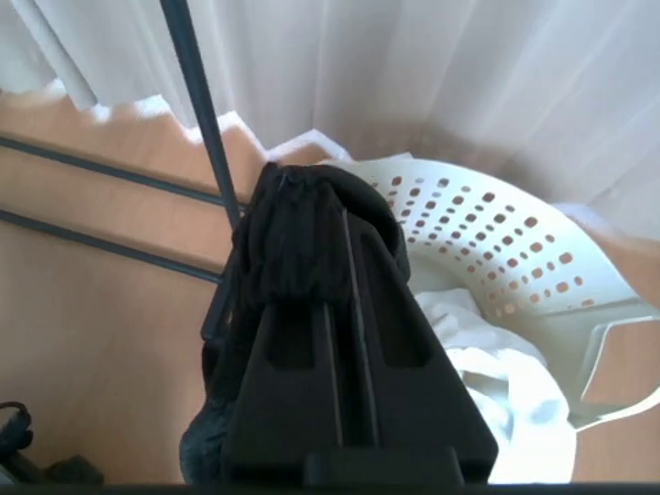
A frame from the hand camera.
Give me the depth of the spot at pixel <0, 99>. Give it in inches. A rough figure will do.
40 in or so.
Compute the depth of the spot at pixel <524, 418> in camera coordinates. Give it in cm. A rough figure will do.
The depth is 49 cm.
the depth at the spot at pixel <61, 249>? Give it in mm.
About 892 mm from the camera.
